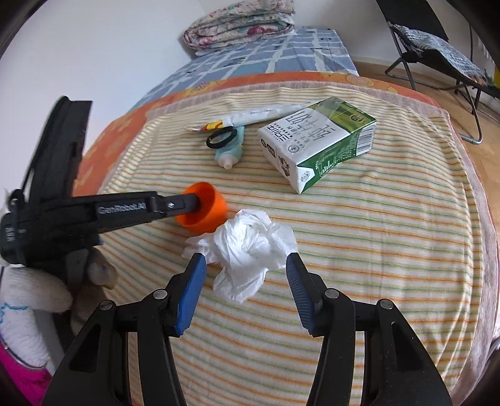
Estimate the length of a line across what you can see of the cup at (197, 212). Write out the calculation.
Real span ≈ 4.4 cm
Opposite edges: (183, 227), (218, 191)
Apparent span = √((218 − 183)² + (227 − 191)²) = 50 px
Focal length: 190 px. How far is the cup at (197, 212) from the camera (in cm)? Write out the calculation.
Distance = focal length × real span ÷ apparent span = 190 × 4.4 ÷ 50 = 16.7 cm
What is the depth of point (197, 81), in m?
0.57
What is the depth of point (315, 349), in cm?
10.3
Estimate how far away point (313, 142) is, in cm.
14.4
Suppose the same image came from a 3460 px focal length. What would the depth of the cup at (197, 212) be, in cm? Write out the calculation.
Distance = focal length × real span ÷ apparent span = 3460 × 4.4 ÷ 50 = 304.5 cm
